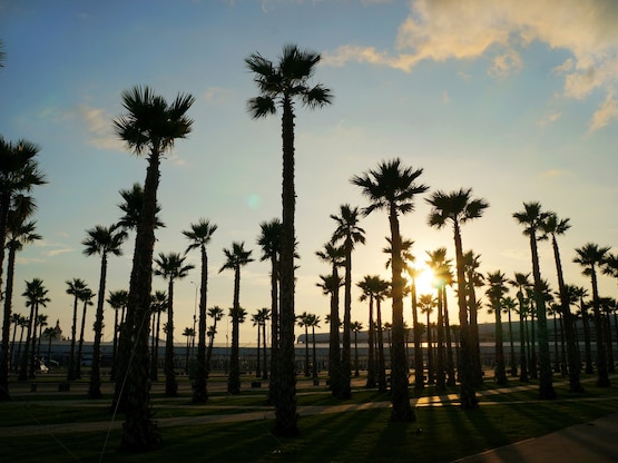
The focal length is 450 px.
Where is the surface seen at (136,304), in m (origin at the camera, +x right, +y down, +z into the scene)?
(-5.65, 2.39, 15.03)

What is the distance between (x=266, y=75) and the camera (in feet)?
67.0

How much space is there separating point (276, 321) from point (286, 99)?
66.8 feet

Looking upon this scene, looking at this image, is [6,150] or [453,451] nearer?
[453,451]

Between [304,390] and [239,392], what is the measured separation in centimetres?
743

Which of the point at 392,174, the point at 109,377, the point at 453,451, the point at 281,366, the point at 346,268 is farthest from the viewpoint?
the point at 109,377

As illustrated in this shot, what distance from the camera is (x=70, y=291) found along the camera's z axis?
63.6 m

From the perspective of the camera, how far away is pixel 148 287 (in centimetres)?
1542

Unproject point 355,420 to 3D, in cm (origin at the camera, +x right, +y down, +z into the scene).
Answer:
(221, 891, 2133)

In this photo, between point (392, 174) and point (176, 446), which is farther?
point (392, 174)

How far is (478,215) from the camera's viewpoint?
97.9 feet

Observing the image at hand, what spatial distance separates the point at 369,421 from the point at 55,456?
43.2 ft

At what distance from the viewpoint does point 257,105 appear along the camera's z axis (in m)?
21.1

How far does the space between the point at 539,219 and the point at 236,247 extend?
25.5 m

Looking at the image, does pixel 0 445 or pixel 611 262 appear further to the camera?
pixel 611 262

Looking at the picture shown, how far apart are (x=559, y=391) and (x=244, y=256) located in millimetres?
29400

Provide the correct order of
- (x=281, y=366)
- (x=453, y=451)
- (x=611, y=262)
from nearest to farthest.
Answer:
(x=453, y=451) < (x=281, y=366) < (x=611, y=262)

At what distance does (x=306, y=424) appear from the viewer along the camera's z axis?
19793 millimetres

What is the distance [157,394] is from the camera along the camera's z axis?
37590mm

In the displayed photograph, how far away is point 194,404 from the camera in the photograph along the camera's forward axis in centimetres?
2935

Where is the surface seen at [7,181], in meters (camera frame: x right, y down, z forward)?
(-15.55, -2.55, 23.87)

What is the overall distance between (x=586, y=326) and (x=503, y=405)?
3700 cm

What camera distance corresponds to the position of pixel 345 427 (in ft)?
61.2
